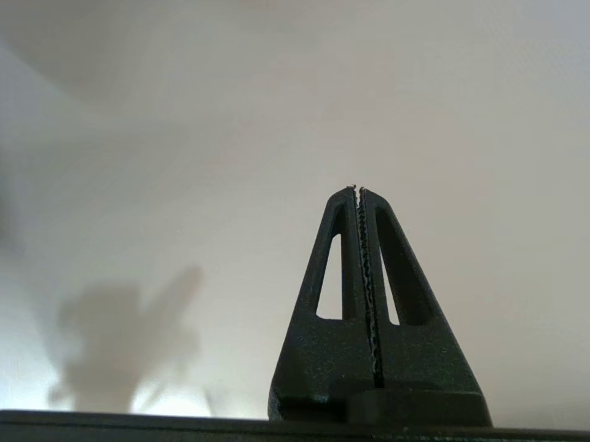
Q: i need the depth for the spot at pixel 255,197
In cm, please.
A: Roughly 32.3 cm.
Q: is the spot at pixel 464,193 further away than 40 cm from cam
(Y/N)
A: N
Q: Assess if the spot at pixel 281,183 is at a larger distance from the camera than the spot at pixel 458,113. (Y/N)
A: Y
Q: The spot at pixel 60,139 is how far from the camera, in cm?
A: 29.7 cm, roughly.
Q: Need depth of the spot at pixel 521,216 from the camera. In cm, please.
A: Looks like 29.2 cm.
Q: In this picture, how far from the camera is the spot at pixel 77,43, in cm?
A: Approximately 22.9 cm.
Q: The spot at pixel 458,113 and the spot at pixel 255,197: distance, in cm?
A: My estimate is 16.2 cm.
